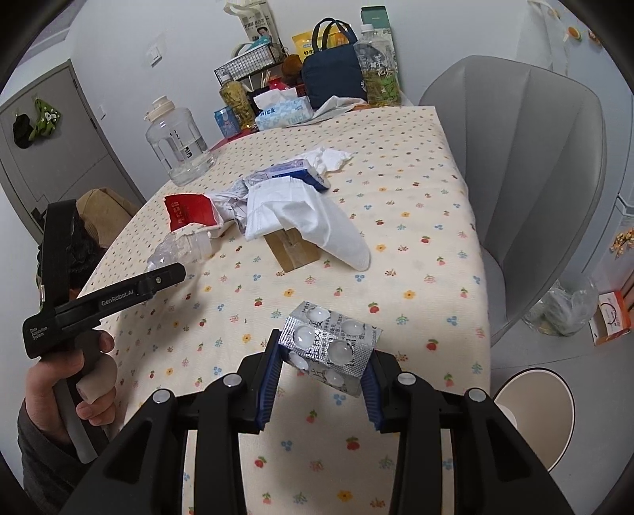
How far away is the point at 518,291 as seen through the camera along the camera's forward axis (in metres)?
0.355

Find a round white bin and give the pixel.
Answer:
[534,412]

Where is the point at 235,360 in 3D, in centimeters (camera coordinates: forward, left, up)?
(15.9, 5.8, -6.3)

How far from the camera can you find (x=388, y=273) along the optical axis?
17.2 cm

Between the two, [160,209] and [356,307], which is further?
[160,209]

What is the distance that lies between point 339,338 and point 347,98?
0.648 metres

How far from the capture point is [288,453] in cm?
10.9

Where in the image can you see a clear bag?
(562,309)

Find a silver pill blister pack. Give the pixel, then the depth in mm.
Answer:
(328, 349), 98 mm

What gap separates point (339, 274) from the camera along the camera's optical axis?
0.604 feet

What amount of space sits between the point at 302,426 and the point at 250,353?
2.52 inches

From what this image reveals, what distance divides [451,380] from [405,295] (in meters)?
0.065

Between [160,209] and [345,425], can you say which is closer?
[345,425]

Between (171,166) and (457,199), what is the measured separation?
1.841 feet

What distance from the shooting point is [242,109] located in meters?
0.693

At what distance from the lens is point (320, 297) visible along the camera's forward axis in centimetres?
17.6

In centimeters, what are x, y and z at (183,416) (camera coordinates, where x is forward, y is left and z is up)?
(6.1, 4.4, -4.8)

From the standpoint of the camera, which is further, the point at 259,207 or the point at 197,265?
the point at 197,265

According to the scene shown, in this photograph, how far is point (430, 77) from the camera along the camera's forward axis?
0.632 meters

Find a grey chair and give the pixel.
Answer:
(534, 178)

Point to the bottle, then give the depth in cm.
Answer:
(178, 246), 21.3 cm

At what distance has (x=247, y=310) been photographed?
0.613 feet

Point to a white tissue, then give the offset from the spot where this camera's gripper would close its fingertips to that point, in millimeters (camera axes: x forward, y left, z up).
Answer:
(309, 218), offset (21, 6, 70)
